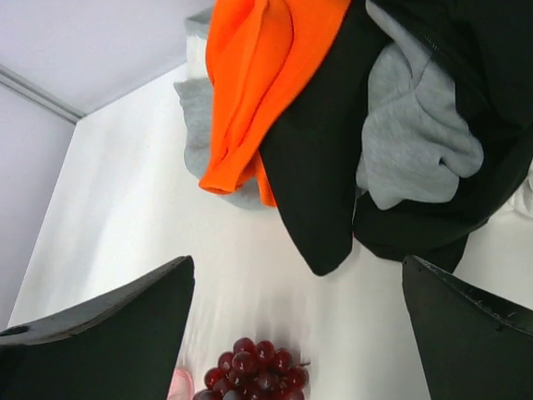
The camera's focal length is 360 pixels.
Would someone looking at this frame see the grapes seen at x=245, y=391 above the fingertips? No.
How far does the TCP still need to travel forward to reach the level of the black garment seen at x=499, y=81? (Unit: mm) Approx. 84 millimetres.
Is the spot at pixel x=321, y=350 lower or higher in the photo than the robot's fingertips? Lower.
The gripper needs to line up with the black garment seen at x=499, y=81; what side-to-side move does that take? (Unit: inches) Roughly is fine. Right: 4 inches.
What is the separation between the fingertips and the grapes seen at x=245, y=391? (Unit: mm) Approx. 227 millimetres.
